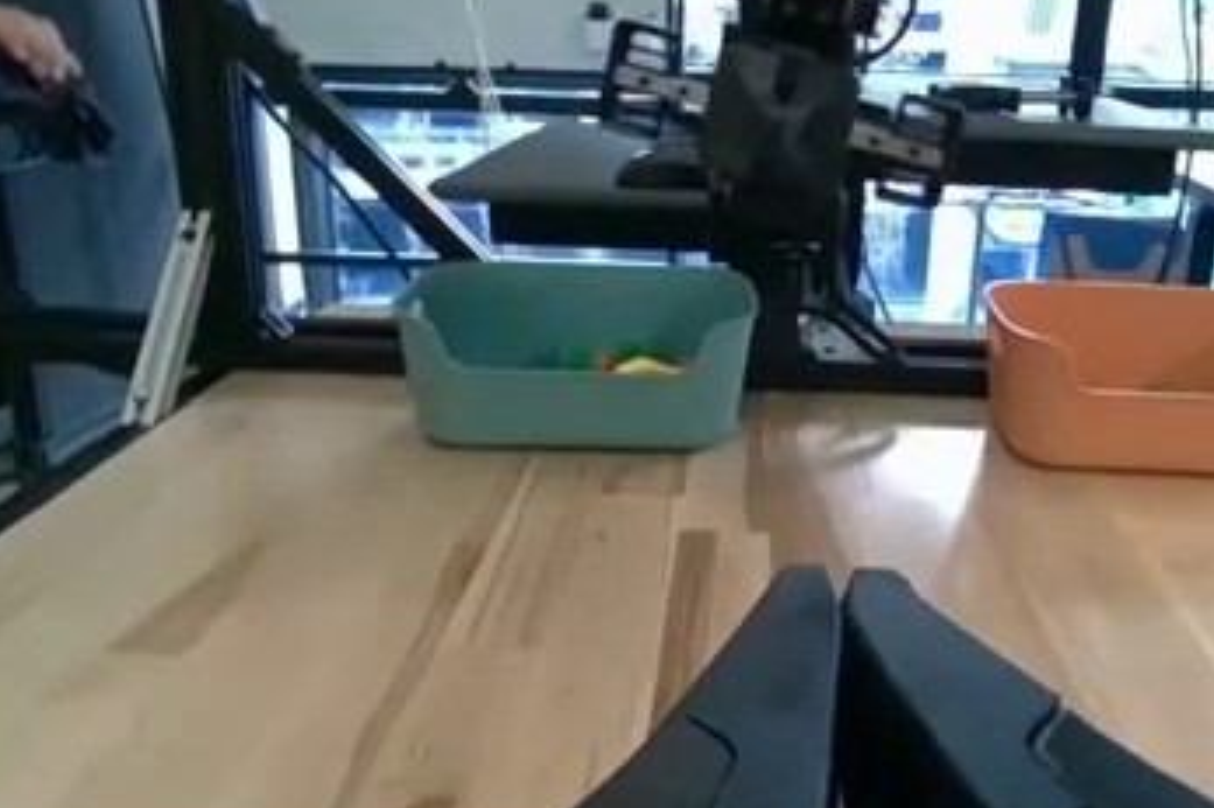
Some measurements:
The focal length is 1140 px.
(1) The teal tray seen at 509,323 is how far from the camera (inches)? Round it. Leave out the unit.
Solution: 29
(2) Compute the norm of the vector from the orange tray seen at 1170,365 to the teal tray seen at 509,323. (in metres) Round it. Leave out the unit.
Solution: 0.43
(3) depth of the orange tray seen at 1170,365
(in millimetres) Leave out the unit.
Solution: 740
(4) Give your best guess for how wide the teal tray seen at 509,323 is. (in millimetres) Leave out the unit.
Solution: 187
